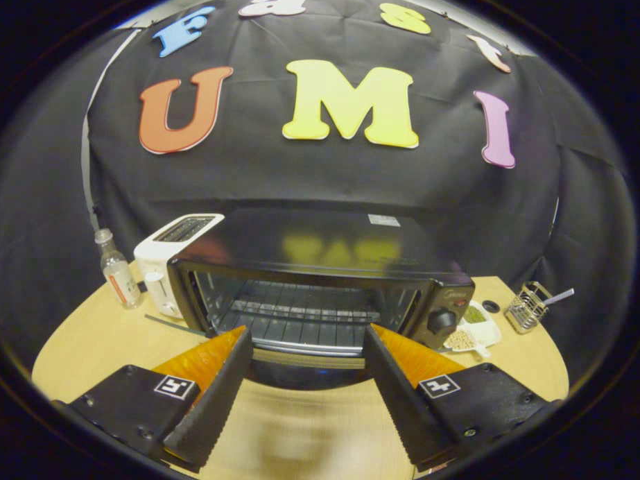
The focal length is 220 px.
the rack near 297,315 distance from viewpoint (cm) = 33
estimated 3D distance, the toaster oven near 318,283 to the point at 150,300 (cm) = 42
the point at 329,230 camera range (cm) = 31
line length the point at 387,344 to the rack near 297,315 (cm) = 24
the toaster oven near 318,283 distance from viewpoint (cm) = 20
